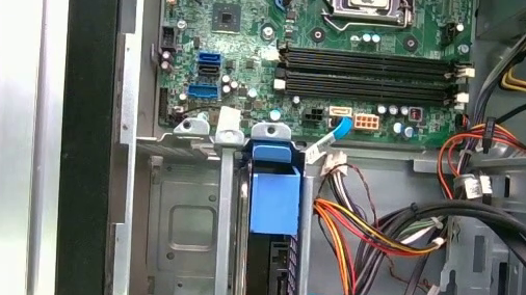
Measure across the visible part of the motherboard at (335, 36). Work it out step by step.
Actual span ≈ 24.9 cm
Edges: (161, 31), (471, 40)
Span in pixels = √((471 − 161)² + (40 − 31)²) = 310 px
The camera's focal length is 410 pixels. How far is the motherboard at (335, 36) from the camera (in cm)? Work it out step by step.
Depth = focal length × actual span / span in pixels = 410 × 24.9 / 310 = 32.9 cm
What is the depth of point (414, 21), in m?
0.33
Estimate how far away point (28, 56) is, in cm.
32.7
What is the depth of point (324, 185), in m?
0.33
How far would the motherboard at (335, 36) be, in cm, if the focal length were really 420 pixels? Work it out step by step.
Depth = focal length × actual span / span in pixels = 420 × 24.9 / 310 = 33.7 cm
